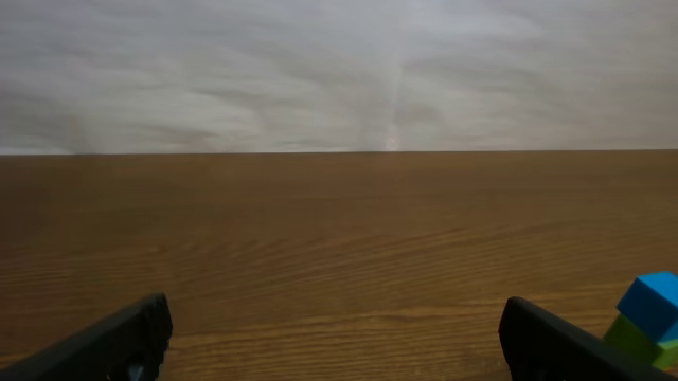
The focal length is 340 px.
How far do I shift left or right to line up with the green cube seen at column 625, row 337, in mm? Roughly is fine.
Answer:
The lateral shift required before the jaws line up with the green cube seen at column 625, row 337 is 190 mm to the right.
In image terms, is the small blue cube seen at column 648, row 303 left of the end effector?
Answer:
nope
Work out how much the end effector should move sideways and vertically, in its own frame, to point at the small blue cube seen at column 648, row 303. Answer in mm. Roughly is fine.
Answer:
To center the small blue cube seen at column 648, row 303 on the tool axis, the gripper moves 191 mm to the right and 82 mm down.
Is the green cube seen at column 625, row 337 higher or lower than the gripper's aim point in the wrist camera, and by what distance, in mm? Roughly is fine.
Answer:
Aligning the fingers with the green cube seen at column 625, row 337, as seen in the wrist camera, takes a vertical move of 114 mm down.
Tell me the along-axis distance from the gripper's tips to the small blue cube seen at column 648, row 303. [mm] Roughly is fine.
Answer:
Measured along the approach axis, the fingertips are short of the small blue cube seen at column 648, row 303 by 100 mm.
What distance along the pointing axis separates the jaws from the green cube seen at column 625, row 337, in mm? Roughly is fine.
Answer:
The forward offset of the green cube seen at column 625, row 337 from the gripper's fingertips along the tool axis is 102 mm.
